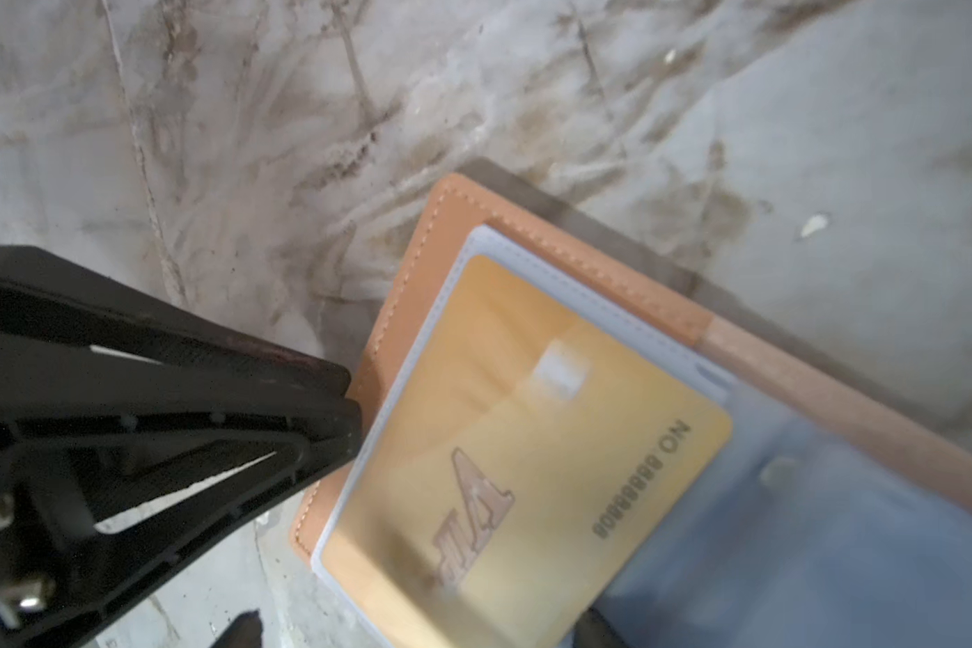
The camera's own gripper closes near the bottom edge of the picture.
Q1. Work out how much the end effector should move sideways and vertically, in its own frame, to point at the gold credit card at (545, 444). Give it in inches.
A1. Move the gripper 0.9 inches to the right and 1.4 inches up.

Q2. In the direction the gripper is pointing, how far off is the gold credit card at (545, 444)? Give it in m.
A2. 0.012 meters forward.

